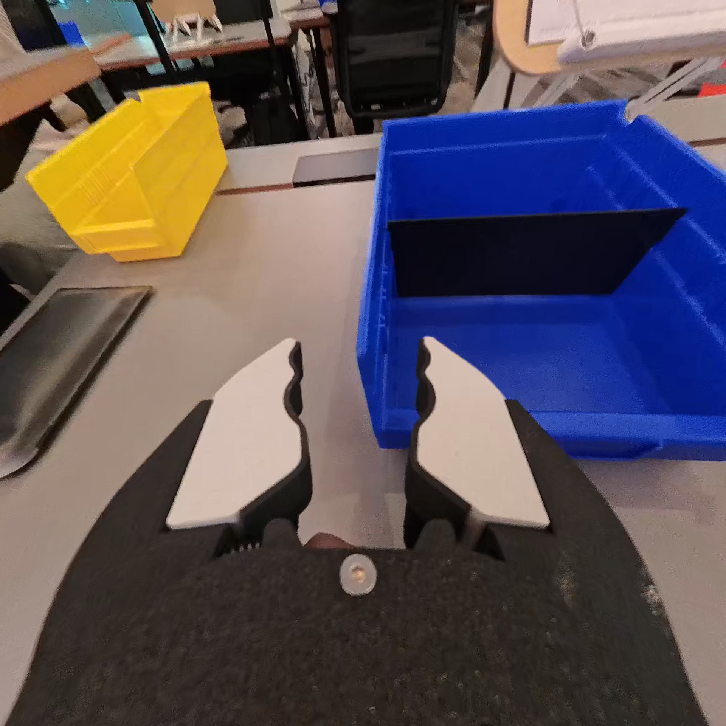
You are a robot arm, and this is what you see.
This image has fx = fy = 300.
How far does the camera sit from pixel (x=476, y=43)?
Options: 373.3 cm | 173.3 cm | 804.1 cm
373.3 cm
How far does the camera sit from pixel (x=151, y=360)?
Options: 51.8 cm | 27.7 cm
27.7 cm
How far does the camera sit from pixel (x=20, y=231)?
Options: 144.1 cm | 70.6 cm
70.6 cm
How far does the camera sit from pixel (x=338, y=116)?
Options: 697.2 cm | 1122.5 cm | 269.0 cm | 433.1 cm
269.0 cm
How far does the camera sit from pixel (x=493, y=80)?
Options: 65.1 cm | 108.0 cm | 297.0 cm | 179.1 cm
179.1 cm
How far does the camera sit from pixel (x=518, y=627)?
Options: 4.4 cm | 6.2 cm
4.4 cm
